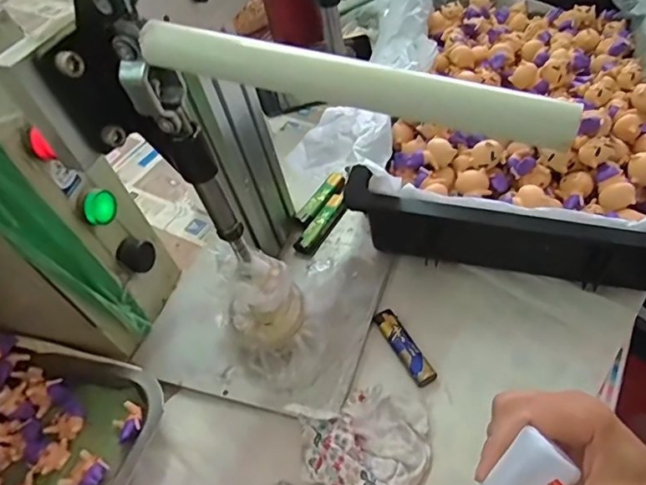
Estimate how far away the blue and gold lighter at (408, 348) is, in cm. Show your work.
Edges: (380, 312), (429, 383)
Real span ≈ 7.8 cm
Span in pixels = sqrt((429 - 380)^2 + (383 - 312)^2) = 86 px
Focal length ≈ 500 px
Distance = focal length * real span / span in pixels = 500 * 7.8 / 86 = 45.3 cm
